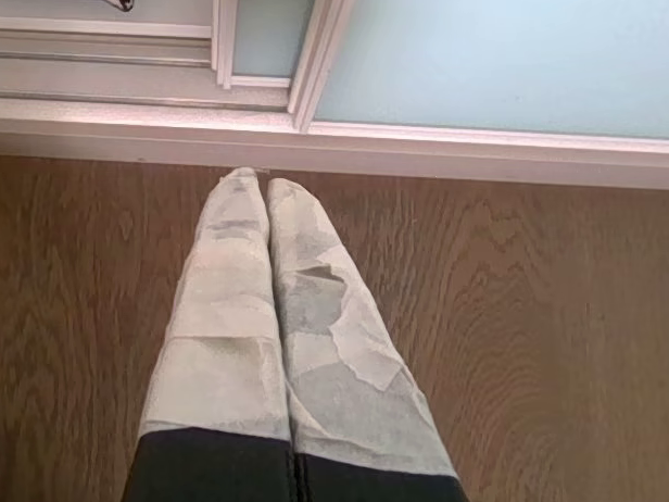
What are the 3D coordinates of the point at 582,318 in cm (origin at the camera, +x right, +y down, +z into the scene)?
(22.9, 6.4, 72.1)

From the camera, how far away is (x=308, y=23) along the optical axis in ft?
1.609

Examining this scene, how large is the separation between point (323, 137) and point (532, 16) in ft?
0.729

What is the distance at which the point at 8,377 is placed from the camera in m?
0.601

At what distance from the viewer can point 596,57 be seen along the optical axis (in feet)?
1.727

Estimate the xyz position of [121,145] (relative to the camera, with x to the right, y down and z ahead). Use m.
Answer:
(-0.202, -0.101, 0.644)

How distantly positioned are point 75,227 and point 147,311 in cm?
10.8

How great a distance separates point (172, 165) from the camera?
2.219 feet

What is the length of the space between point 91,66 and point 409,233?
0.340 metres

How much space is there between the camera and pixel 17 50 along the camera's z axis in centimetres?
60.4

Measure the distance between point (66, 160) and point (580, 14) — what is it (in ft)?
1.499

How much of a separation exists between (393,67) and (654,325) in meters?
0.389

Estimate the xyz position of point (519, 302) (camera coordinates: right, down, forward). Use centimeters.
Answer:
(17.1, 4.9, 71.1)

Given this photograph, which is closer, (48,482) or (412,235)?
(48,482)

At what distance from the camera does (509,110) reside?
1.986 feet

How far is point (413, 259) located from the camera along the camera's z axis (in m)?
0.698

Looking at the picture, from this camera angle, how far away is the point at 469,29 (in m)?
0.480

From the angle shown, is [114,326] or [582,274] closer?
[114,326]

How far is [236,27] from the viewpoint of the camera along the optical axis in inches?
21.31

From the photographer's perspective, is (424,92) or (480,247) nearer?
(424,92)

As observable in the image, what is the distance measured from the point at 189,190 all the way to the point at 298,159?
4.31 inches
